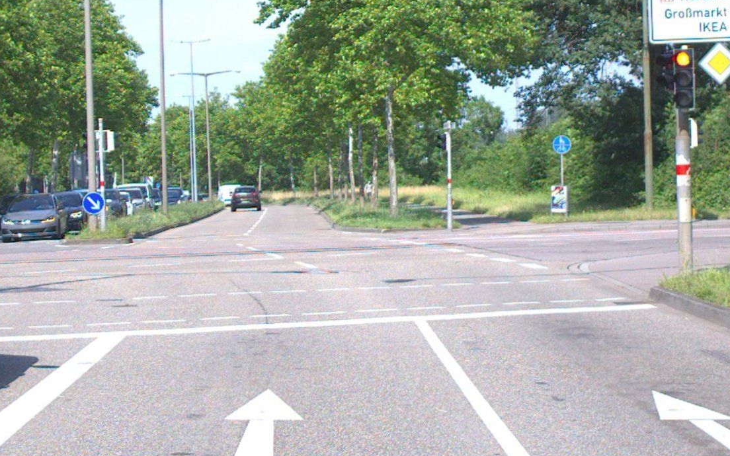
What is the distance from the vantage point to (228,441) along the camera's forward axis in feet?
43.5

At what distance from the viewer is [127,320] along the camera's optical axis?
24.0 m

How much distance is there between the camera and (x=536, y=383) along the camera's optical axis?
56.2 feet

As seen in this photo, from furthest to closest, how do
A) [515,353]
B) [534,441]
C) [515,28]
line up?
[515,28]
[515,353]
[534,441]

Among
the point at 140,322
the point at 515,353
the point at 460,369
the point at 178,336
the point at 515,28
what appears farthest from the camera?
the point at 515,28

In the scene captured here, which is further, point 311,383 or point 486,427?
point 311,383

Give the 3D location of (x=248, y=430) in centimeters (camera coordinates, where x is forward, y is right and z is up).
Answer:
(1392, -71, -124)

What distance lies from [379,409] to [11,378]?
3424 mm

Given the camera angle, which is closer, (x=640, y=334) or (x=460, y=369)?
(x=460, y=369)

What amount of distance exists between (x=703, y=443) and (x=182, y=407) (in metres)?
3.74

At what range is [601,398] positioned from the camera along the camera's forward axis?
15996 millimetres

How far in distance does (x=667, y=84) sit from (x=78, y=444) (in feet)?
219

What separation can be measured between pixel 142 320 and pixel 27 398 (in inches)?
333

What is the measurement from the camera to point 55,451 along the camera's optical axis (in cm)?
1268

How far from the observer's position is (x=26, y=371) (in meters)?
17.9

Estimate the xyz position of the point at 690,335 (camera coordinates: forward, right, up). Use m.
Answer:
(21.82, 3.13, -1.03)

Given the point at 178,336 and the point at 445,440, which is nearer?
the point at 445,440

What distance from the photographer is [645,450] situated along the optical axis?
12966 mm

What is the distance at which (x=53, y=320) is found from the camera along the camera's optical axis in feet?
78.5

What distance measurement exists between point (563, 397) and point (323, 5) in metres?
63.5

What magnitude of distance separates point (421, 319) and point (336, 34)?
184 feet

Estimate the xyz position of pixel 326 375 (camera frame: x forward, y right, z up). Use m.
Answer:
(17.60, -0.30, -1.14)

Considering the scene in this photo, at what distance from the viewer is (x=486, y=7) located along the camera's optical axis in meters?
78.0
